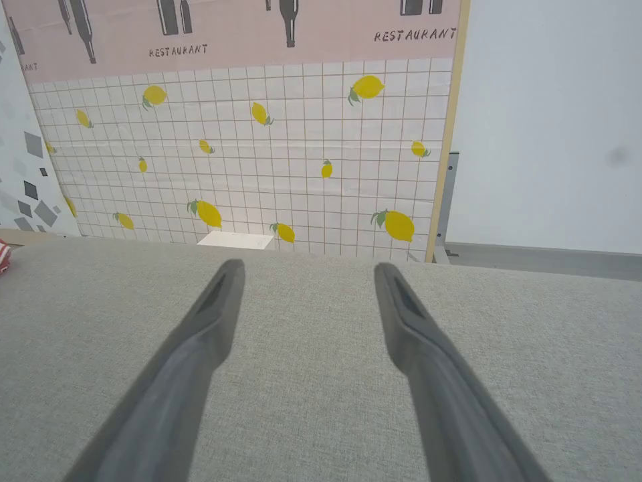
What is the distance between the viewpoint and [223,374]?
0.26m

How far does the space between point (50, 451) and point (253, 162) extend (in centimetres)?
81.7

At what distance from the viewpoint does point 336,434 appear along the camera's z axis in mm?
221

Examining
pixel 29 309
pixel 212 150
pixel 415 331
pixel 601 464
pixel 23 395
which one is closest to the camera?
pixel 415 331

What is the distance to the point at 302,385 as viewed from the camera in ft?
0.84

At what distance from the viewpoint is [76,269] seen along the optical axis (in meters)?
0.42

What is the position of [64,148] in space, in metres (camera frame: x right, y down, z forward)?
(-0.863, -0.313, 1.033)

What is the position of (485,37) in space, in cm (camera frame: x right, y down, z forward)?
(42.2, -52.3, 86.3)

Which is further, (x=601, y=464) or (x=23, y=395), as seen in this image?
(x=23, y=395)

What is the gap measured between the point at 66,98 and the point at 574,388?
4.340ft

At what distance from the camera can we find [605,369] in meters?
0.27

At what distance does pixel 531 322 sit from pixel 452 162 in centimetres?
75.4

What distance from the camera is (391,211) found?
3.026 feet

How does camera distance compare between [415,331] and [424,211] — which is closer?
[415,331]

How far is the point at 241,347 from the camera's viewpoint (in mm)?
290

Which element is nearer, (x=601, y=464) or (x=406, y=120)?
(x=601, y=464)

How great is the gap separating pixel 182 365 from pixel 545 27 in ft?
3.64

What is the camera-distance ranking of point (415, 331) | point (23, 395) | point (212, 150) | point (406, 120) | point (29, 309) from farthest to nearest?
point (212, 150)
point (406, 120)
point (29, 309)
point (23, 395)
point (415, 331)

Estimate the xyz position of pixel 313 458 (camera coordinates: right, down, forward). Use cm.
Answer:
(-0.5, 13.8, 20.8)

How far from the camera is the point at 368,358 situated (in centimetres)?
28.0

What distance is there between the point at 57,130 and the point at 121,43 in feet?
1.33

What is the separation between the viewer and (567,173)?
3.190ft

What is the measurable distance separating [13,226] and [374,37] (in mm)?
1549
